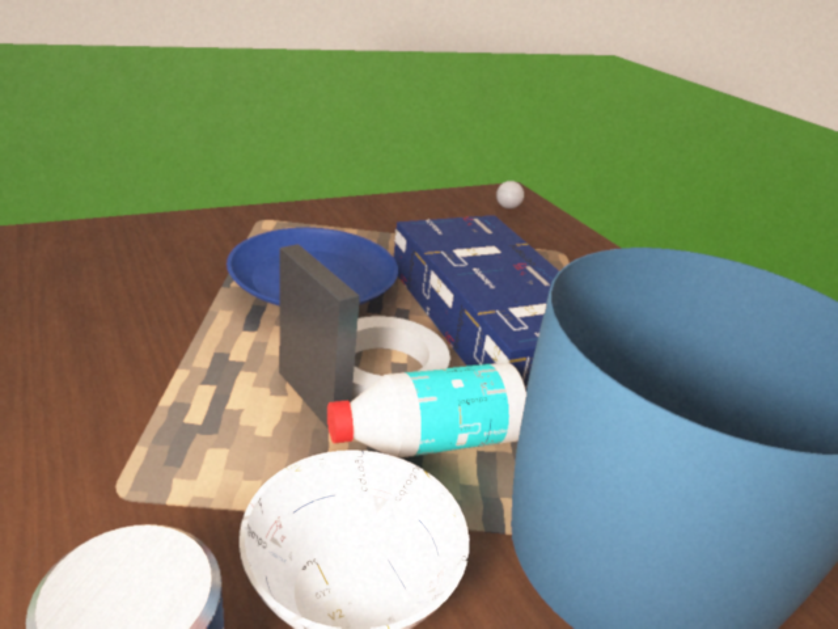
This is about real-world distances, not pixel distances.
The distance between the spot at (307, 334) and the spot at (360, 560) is 175 mm.
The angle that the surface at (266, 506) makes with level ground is 69°.
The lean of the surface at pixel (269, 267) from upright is 90°.
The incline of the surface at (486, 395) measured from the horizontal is 35°.
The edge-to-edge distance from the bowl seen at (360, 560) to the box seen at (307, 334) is 78 mm.
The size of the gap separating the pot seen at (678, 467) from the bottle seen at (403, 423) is 14 mm.
